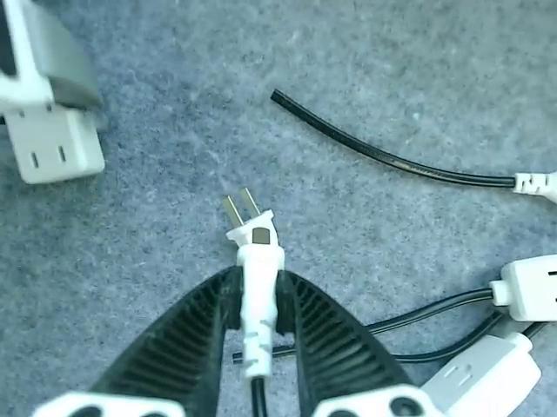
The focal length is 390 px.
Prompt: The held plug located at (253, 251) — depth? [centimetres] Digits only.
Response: 13.2

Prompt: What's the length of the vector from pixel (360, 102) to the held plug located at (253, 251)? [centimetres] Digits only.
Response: 10.1

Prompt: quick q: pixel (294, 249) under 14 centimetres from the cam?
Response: no

